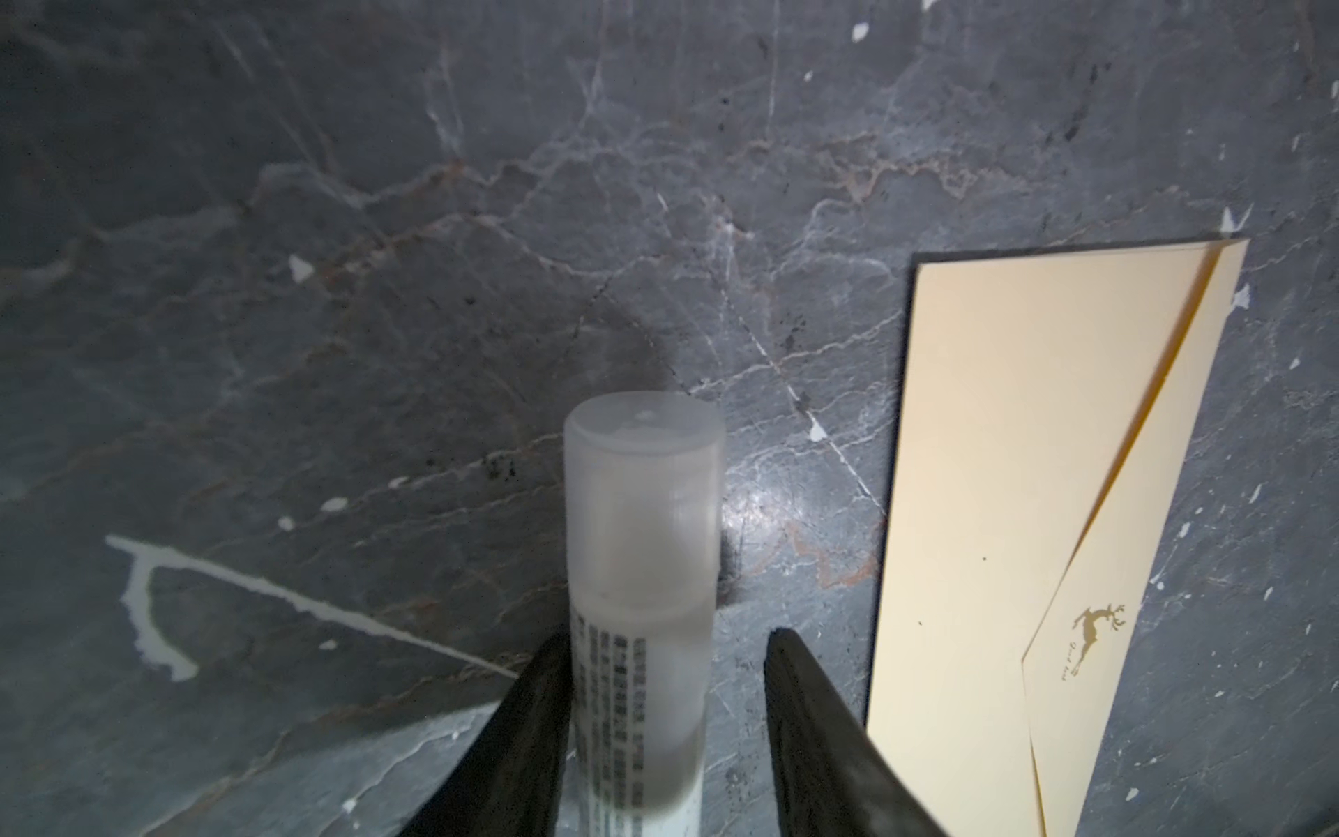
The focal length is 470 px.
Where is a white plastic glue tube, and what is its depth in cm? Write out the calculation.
Pixel: (644, 748)
Edges: (571, 614), (713, 614)
Size in the image = 713 - 571 = 142 px
Real size ~ 2.3 cm
Distance = focal length * real size / size in the image = 470 * 2.3 / 142 = 7.6 cm
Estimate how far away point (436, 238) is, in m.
0.070
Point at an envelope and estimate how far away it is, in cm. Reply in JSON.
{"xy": [1057, 350], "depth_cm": 11.5}
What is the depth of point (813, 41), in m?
0.079
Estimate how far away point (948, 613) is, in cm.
12.8
